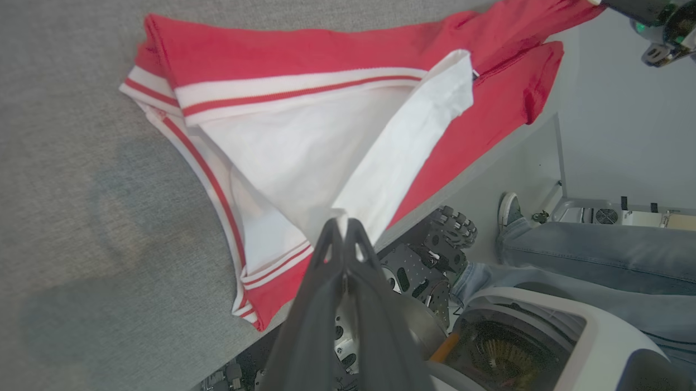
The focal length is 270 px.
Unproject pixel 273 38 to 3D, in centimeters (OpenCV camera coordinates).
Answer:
(-4.0, -8.5, 14.6)

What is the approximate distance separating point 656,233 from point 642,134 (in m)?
0.403

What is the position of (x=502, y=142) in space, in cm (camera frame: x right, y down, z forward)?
(20.3, -6.9, 35.9)

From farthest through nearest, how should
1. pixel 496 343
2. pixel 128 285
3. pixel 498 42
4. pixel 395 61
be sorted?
pixel 496 343 > pixel 498 42 > pixel 395 61 > pixel 128 285

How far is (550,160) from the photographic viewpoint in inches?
45.42

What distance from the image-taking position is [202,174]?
152 millimetres

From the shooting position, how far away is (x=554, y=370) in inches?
10.45

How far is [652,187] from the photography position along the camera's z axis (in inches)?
36.58

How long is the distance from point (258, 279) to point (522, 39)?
1.082 feet

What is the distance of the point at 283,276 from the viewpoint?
0.191 metres

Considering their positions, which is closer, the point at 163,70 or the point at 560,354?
the point at 163,70

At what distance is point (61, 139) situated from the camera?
11.6 centimetres

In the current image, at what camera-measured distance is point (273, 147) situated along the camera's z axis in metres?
0.131

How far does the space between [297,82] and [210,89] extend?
0.144 feet

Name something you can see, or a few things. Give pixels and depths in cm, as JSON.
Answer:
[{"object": "garment", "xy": [305, 48], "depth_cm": 15.3}]

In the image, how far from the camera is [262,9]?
0.154 metres

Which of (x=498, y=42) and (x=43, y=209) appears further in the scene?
(x=498, y=42)

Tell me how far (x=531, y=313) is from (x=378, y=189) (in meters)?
0.306
